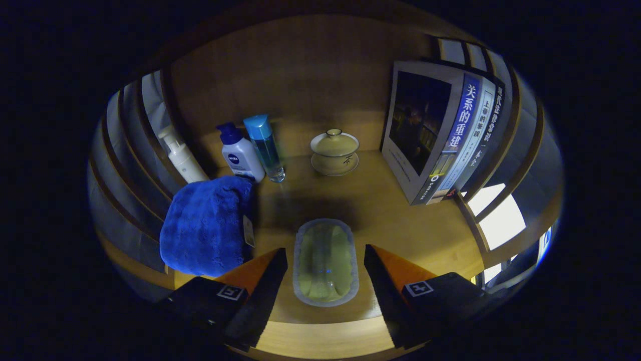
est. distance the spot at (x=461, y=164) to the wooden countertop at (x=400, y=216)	13.7 cm.
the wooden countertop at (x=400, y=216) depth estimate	24.3 cm.
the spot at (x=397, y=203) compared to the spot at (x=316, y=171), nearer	The spot at (x=397, y=203).
